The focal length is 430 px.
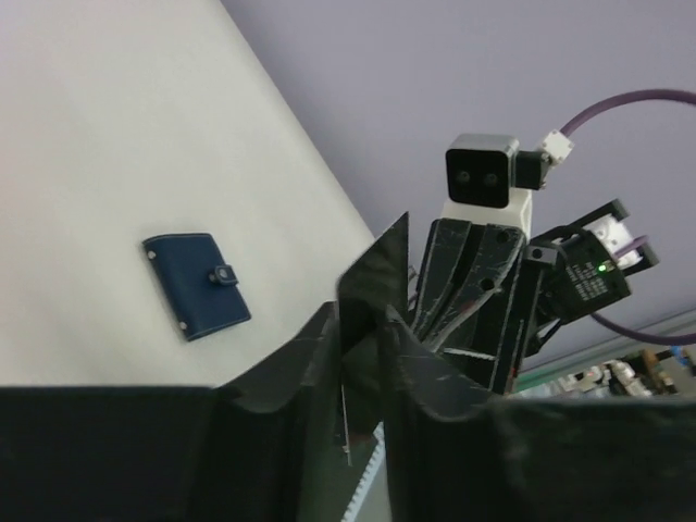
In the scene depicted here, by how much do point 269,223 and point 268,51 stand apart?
43.1cm

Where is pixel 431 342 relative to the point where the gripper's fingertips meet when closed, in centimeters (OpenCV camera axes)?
(3.7, 2.0, 5.7)

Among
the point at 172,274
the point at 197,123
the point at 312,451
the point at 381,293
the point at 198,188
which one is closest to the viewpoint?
the point at 312,451

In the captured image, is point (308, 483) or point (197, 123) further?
point (197, 123)

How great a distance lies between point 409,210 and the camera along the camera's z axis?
0.803m

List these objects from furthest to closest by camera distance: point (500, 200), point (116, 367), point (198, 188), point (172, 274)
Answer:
1. point (198, 188)
2. point (172, 274)
3. point (116, 367)
4. point (500, 200)

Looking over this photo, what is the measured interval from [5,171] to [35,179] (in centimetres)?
1.9

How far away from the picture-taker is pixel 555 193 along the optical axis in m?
0.723

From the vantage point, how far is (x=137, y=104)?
481 mm

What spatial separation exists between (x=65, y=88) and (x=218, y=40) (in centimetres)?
34.3

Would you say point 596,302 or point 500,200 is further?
point 596,302

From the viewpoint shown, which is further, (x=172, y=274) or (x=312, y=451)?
(x=172, y=274)

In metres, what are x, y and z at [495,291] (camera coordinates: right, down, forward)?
(0.082, 0.017, 0.245)

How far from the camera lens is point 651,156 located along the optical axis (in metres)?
0.656

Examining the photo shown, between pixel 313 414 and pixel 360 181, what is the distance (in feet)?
2.540

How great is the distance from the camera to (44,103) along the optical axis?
389mm

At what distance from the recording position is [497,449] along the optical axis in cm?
3.1

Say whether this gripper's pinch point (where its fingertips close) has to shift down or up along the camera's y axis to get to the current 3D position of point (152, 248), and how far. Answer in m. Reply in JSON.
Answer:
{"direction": "up", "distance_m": 0.031}

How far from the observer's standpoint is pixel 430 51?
702 mm

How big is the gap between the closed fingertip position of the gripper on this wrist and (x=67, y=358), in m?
0.266

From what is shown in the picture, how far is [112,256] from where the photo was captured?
370 mm

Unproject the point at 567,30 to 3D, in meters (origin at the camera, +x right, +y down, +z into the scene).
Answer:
(0.318, -0.343, 0.625)

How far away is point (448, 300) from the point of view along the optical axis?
23.4cm

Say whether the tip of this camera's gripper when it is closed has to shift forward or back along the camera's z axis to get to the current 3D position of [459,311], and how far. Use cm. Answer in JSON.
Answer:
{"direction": "forward", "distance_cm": 7.3}

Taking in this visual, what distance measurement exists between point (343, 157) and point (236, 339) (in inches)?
19.23

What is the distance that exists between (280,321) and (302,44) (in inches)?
21.66

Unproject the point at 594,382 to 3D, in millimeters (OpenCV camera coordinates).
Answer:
(674, 337, 1178)
